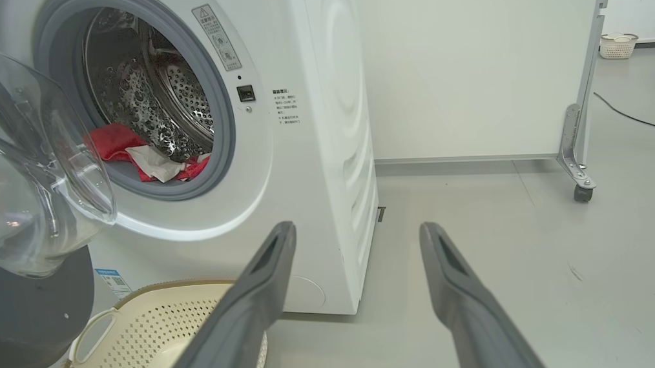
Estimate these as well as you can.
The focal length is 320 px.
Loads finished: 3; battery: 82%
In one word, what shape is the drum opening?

Round

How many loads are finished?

3 loads are finished.

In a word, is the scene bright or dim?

Bright

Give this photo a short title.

Laundry in an open washer

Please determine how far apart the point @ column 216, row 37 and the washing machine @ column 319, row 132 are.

About 16.5 cm.

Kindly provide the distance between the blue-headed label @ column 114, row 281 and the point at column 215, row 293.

About 28.1 cm.

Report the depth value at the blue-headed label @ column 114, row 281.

About 67.8 cm.

